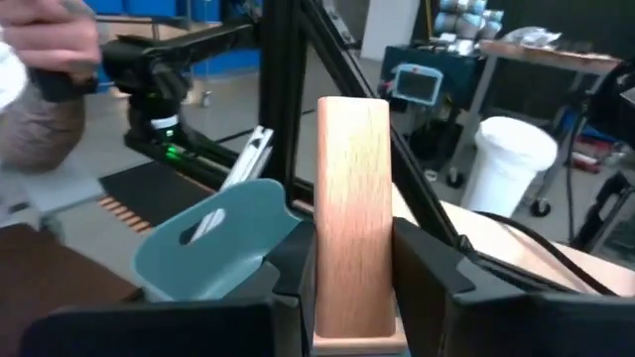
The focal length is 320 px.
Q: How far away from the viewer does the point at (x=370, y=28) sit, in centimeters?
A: 495
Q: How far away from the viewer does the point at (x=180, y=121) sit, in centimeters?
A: 49
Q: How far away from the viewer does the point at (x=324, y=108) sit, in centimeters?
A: 10
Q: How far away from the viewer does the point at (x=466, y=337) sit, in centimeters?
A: 6
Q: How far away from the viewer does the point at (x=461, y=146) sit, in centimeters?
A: 230
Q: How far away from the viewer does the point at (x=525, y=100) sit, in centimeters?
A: 305
